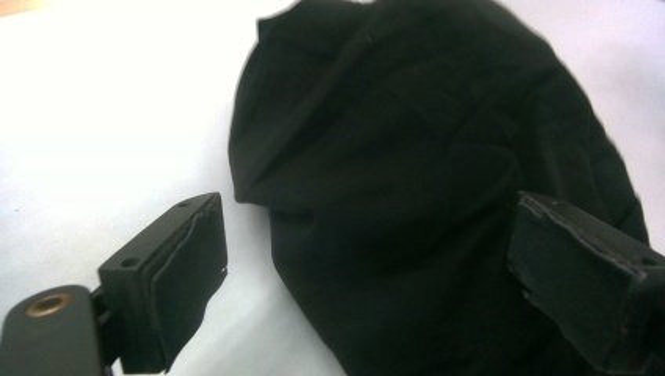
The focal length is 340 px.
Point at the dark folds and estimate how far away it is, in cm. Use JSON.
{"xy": [408, 157], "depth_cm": 11.4}
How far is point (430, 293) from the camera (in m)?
0.10
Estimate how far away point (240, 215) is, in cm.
15.9
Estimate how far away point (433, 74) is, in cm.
11.8
